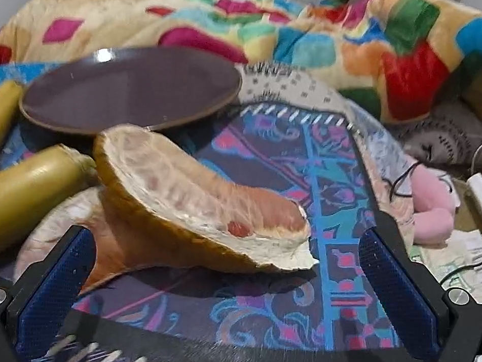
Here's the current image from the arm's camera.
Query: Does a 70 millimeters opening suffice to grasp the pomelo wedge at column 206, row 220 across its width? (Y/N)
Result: Y
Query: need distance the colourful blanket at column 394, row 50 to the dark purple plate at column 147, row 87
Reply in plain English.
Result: distance from the colourful blanket at column 394, row 50 to the dark purple plate at column 147, row 87 is roughly 526 millimeters
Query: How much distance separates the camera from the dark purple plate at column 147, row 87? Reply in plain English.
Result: The dark purple plate at column 147, row 87 appears at a camera distance of 277 millimeters.
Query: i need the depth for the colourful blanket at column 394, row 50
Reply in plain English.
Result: The image puts the colourful blanket at column 394, row 50 at a depth of 563 millimeters.
